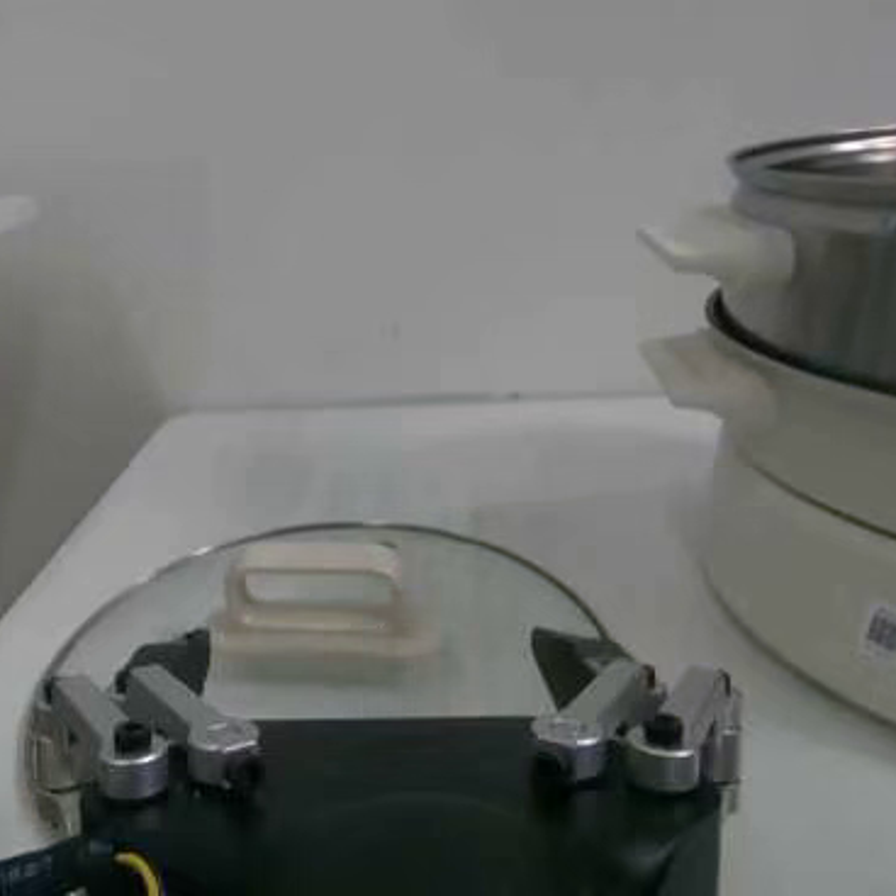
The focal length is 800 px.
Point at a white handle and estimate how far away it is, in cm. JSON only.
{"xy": [717, 244], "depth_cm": 32.4}
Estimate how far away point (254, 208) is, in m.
0.670
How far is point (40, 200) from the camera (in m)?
0.688
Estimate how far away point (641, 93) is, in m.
0.601
